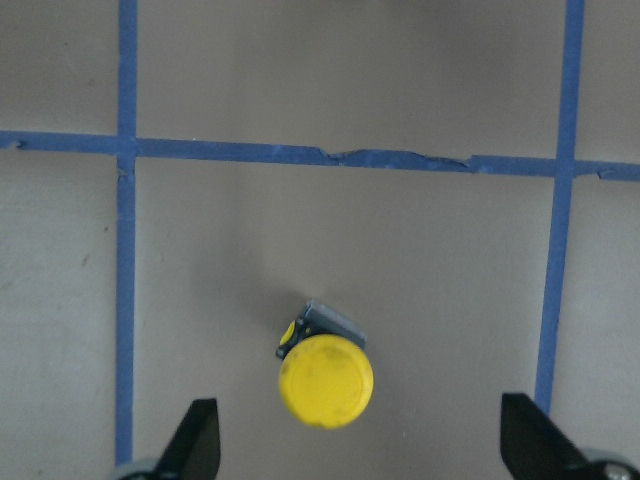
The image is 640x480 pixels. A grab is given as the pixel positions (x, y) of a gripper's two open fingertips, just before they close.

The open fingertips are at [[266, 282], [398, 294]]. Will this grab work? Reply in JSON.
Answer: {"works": false, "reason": "misses"}

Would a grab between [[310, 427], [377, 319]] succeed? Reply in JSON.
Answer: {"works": true}

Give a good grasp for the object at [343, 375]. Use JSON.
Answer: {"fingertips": [[262, 367], [387, 361]]}

